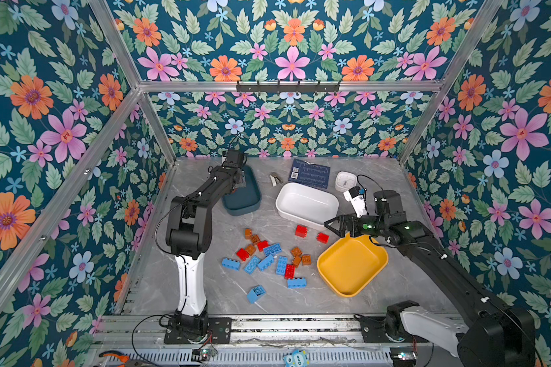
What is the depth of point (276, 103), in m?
1.030
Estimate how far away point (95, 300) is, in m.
0.756
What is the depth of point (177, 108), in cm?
103.5
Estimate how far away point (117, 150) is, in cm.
86.9
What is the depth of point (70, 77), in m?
0.665
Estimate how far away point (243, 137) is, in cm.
116.6
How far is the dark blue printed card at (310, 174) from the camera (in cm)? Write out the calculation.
Actual size ≈ 19.0 cm
Edges: (291, 170), (330, 179)
Size in pixels = √((330 - 291)² + (179 - 170)²) = 40 px
Focal length ≈ 240 px
Distance from the camera = focal length × actual size / size in pixels = 240 × 19.0 / 40 = 114.0 cm
